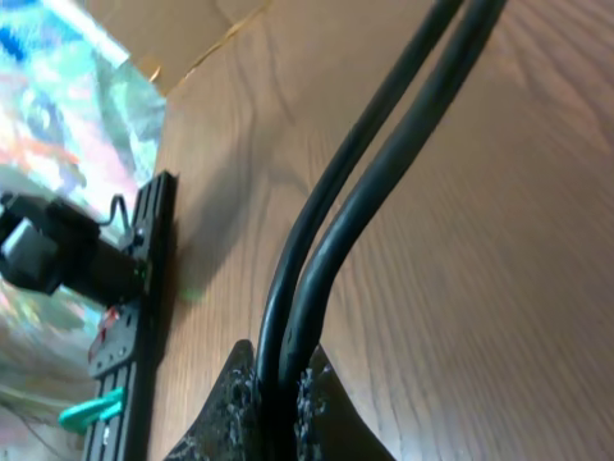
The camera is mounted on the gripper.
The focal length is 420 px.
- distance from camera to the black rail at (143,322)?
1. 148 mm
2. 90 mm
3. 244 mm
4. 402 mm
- 4.
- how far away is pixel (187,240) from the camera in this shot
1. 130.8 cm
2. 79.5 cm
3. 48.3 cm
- 3.
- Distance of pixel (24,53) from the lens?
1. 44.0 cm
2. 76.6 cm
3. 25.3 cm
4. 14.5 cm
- 2.
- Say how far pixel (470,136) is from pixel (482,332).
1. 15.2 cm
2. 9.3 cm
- 1.
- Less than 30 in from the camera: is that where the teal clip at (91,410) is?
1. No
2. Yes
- 2.
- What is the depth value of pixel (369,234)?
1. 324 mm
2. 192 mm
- 1.
